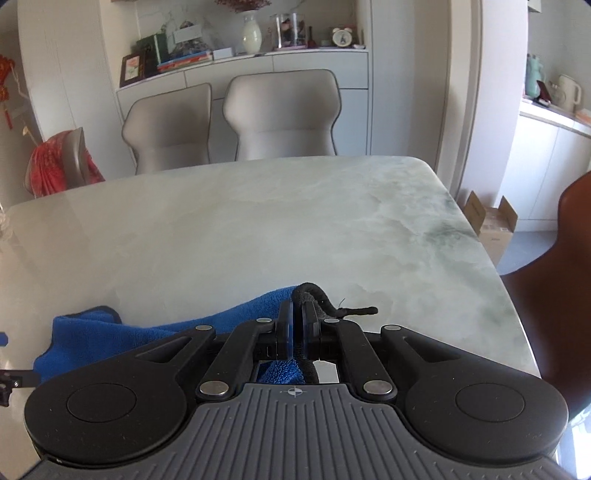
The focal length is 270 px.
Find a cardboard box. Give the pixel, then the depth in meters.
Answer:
(491, 225), 1.021 meters

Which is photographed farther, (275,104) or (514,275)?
(275,104)

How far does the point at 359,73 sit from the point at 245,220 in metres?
1.032

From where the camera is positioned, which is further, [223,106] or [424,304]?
[223,106]

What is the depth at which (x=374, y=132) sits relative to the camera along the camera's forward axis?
1236 millimetres

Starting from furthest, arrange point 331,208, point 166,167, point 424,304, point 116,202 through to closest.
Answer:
point 166,167
point 116,202
point 331,208
point 424,304

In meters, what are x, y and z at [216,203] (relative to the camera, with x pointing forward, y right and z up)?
(0.465, -0.140, 0.070)

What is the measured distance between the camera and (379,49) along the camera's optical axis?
96.4cm

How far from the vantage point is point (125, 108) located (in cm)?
114.4

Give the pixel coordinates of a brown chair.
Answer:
(554, 295)

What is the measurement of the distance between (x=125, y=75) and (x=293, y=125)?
1.006 meters

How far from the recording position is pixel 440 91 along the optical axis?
1054 millimetres

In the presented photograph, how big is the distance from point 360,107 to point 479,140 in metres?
0.569

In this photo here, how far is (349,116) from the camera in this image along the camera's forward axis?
1.196m

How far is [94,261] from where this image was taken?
1.235ft

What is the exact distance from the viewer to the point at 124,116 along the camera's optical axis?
117.2cm

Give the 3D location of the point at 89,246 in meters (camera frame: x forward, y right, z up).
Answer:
(0.409, -0.384, -0.005)

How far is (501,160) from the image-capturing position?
987 mm

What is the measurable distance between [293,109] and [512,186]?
1.302 meters
